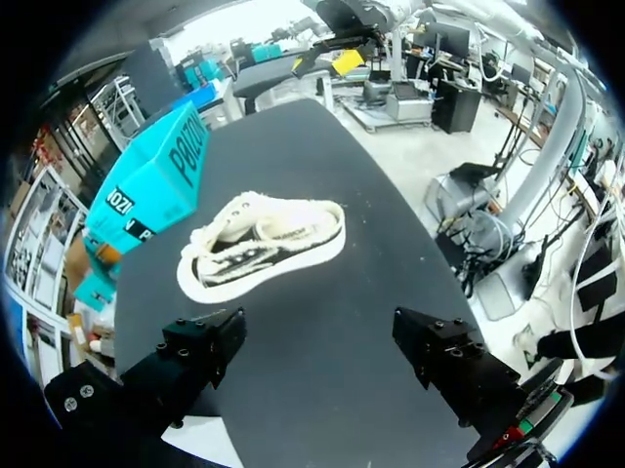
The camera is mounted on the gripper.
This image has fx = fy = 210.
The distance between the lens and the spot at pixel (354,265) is 279 millimetres.
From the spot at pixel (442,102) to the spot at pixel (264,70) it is 1703 millimetres.
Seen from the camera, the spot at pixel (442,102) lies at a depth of 1450 millimetres.
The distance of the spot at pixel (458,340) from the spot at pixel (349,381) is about 192 millimetres.
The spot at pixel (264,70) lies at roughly 1195 millimetres from the camera.
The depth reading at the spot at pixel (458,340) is 60 millimetres.
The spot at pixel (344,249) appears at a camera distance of 294 millimetres.
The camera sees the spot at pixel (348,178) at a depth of 365 millimetres.
